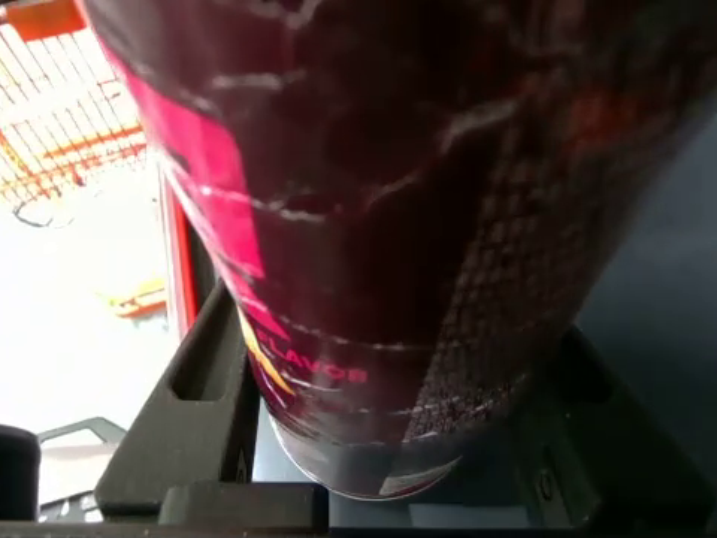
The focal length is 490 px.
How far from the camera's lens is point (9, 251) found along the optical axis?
4.102ft

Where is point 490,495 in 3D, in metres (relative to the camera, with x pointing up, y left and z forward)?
(-0.073, -0.043, 0.160)

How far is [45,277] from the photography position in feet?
4.001

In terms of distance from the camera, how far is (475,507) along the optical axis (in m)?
0.159

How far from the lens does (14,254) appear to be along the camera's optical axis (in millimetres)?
1246

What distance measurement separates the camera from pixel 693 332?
18.9 cm

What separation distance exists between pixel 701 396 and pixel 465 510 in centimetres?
9.5

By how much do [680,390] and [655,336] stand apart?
0.021 metres

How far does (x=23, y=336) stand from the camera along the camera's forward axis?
45.73 inches

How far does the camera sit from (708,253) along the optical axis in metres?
0.204

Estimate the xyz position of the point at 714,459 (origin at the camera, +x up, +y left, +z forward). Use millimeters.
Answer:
(-64, -119, 167)

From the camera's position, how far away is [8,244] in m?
1.255

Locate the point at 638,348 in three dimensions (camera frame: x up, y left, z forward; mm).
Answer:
(-30, -105, 187)

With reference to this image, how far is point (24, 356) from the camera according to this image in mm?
1138

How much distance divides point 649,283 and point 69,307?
4.233ft
